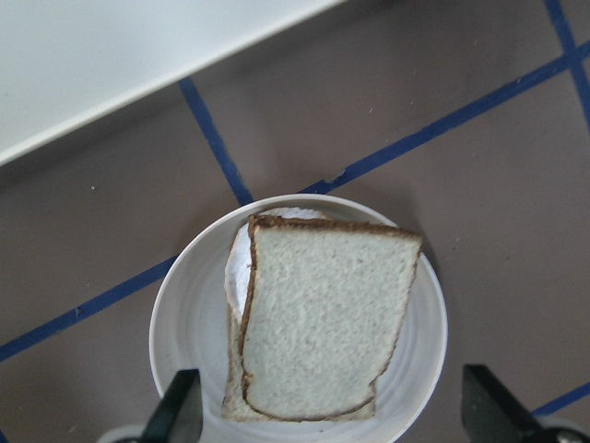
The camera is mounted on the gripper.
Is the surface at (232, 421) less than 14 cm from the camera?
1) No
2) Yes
1) No
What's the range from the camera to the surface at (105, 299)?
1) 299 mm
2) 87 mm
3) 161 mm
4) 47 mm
1) 299 mm
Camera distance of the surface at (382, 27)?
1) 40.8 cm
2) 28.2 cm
2) 28.2 cm
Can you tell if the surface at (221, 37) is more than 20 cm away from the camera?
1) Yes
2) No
1) Yes
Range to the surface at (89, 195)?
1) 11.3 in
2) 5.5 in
1) 11.3 in
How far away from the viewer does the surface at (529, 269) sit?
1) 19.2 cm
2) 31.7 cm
2) 31.7 cm
